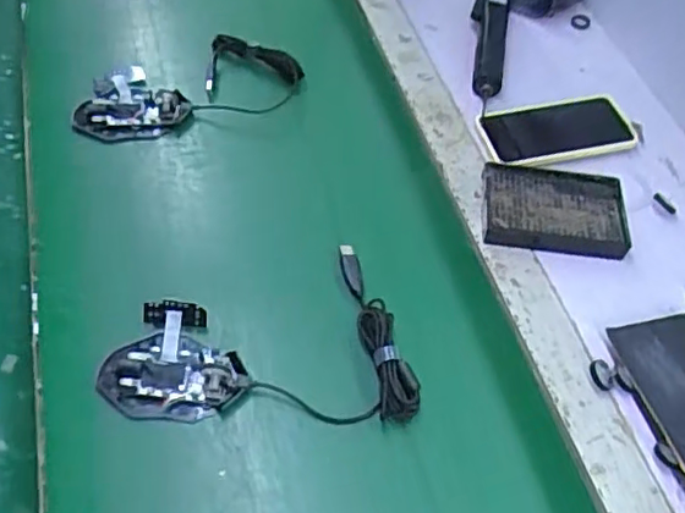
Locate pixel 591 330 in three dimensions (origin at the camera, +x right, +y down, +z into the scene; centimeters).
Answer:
(22.3, 6.6, 65.3)

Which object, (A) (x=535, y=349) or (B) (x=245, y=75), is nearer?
(A) (x=535, y=349)

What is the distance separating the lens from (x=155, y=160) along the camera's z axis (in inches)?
28.54

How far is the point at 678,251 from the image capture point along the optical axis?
2.274ft

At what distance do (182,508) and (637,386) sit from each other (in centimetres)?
37.4

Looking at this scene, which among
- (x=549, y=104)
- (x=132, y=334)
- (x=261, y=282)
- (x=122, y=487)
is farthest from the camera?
(x=549, y=104)

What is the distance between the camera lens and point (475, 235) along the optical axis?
0.700 meters

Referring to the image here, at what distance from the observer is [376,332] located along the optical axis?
61.7 cm

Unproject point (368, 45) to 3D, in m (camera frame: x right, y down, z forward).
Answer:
(0.032, -0.253, 0.877)

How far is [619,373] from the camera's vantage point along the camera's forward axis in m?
0.606

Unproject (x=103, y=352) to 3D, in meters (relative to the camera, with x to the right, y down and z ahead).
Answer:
(-0.201, 0.081, 0.615)

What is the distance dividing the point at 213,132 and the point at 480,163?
0.909 feet

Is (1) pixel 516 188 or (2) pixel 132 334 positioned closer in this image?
(2) pixel 132 334

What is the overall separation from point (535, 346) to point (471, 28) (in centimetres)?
41.2

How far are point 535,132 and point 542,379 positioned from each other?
28.2 cm

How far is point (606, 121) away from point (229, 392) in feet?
1.614

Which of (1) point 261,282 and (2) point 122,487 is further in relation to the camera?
(1) point 261,282

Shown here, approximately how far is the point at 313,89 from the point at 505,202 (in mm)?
268

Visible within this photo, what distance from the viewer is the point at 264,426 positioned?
0.578m

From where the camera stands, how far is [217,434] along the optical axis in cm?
57.0

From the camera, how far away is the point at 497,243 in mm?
691

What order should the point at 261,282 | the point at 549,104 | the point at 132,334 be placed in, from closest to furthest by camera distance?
the point at 132,334, the point at 261,282, the point at 549,104

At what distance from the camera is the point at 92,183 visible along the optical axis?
0.708 m
